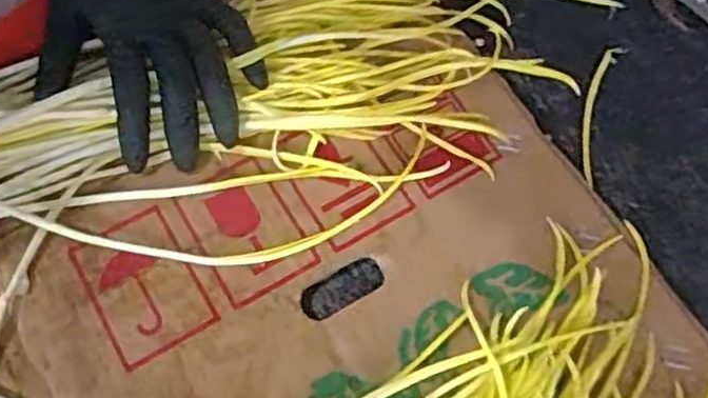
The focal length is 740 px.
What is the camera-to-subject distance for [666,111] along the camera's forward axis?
0.467 m

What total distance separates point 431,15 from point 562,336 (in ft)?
0.651

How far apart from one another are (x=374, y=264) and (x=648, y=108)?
198 mm

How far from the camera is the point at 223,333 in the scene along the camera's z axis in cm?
36.5

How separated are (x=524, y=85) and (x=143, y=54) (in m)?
0.226

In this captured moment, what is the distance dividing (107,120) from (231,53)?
7.7 centimetres

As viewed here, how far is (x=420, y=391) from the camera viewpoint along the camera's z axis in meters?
0.366

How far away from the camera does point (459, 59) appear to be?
1.351 ft

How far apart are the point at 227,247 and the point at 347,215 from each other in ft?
0.217

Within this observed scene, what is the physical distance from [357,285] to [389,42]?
0.141 meters

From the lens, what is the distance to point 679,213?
443 millimetres

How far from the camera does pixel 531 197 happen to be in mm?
421

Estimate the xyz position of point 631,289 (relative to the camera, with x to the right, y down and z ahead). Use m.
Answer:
(0.139, 0.045, 0.407)

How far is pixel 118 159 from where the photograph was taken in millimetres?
380

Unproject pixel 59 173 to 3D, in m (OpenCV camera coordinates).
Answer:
(-0.155, -0.013, 0.370)

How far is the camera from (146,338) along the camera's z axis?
358mm

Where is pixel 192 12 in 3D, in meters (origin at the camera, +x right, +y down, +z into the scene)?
(-0.091, -0.104, 0.396)

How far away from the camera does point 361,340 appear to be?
14.80 inches
